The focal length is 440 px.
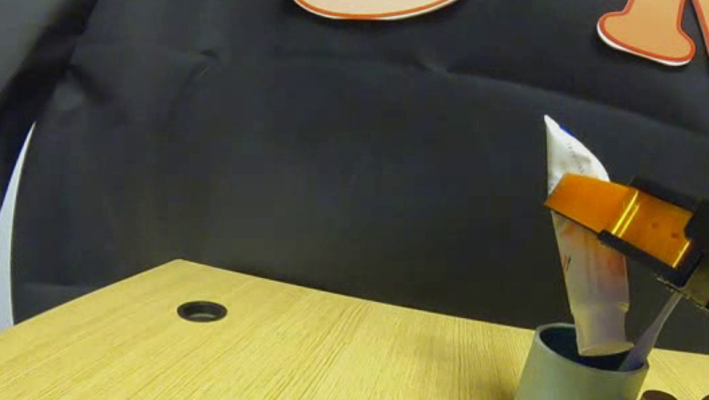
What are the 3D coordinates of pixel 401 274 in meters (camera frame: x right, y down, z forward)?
(0.058, 0.105, 0.527)

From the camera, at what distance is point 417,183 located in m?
0.508

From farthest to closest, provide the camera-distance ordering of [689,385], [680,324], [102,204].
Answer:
1. [102,204]
2. [680,324]
3. [689,385]

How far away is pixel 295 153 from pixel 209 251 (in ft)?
0.660

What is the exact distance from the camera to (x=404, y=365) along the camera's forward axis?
36.0cm

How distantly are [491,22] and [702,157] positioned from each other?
31.8cm

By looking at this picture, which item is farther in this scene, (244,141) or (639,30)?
(244,141)

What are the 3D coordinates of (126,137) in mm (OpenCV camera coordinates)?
(-330, -114, 549)

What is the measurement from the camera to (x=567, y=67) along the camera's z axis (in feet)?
1.424

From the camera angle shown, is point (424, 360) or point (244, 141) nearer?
point (424, 360)

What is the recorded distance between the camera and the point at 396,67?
50.2 cm

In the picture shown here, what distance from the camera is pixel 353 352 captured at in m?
0.377

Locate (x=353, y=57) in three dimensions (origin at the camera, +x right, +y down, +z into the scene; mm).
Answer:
(-11, -204, 518)

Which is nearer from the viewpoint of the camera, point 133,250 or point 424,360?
point 424,360

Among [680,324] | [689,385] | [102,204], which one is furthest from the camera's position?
[102,204]

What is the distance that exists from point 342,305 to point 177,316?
0.195 metres

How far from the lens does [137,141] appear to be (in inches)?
22.07

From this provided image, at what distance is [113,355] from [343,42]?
460mm

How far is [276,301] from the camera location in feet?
1.575

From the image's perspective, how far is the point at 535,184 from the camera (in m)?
0.466

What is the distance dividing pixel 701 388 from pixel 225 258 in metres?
0.647

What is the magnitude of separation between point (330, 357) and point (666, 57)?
52.5 cm

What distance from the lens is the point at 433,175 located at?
0.502 m
